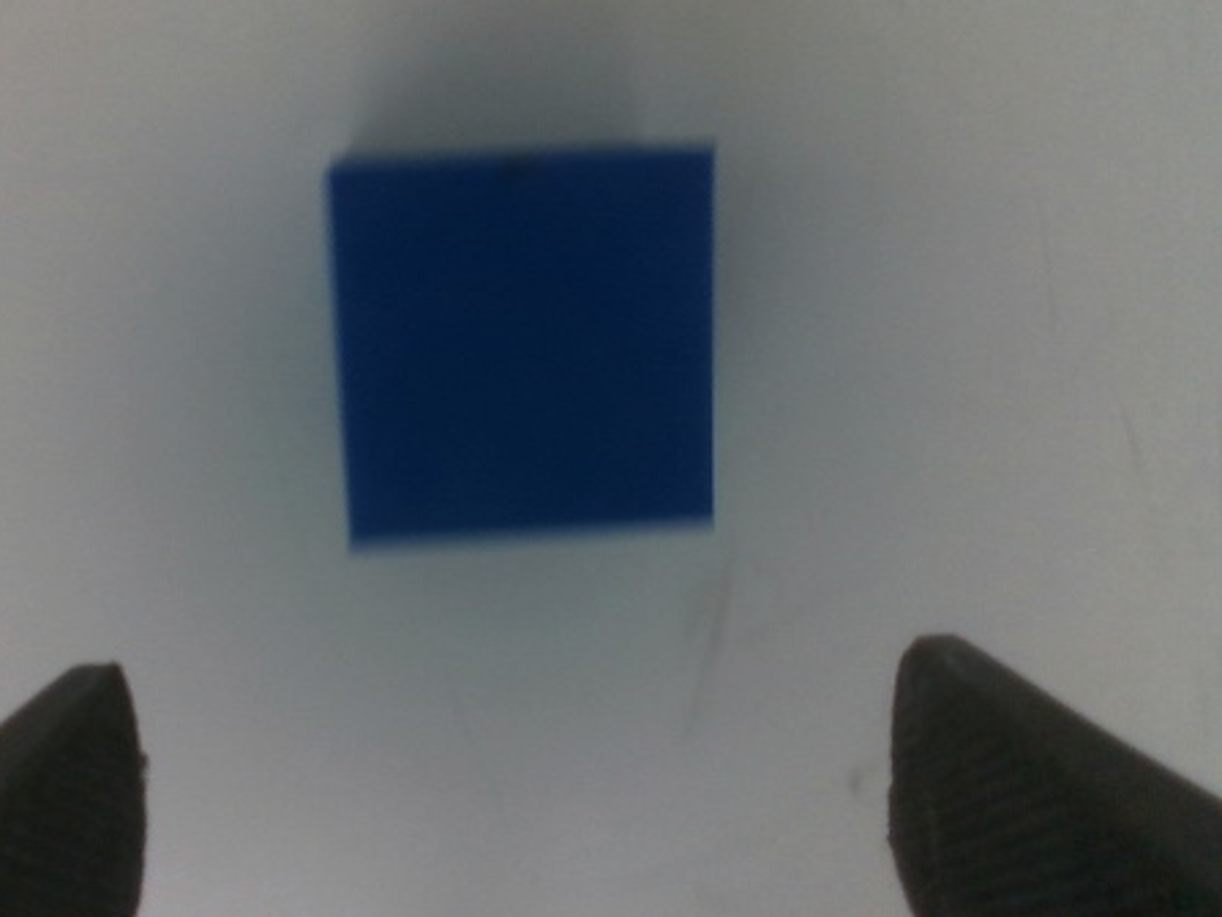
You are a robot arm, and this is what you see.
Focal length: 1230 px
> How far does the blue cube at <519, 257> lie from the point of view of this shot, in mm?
161 millimeters
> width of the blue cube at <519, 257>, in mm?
51 millimeters
